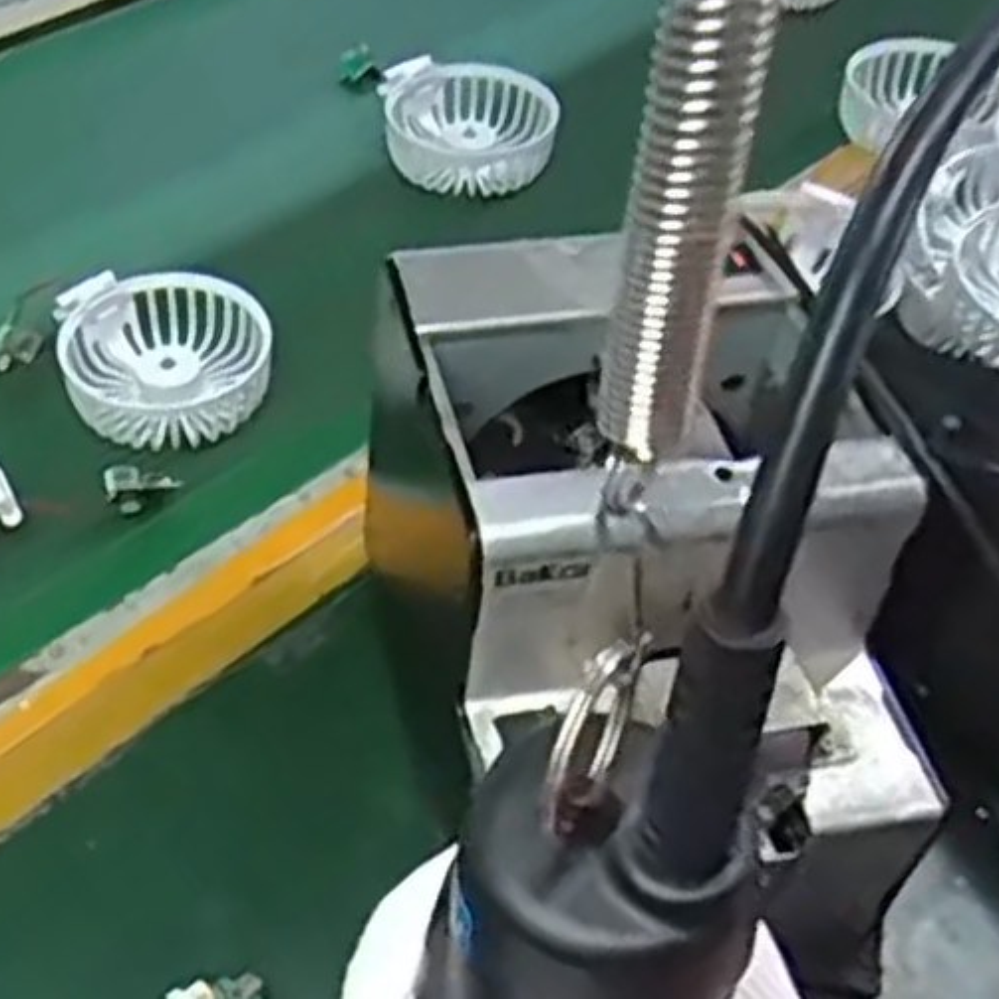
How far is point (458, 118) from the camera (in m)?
0.71
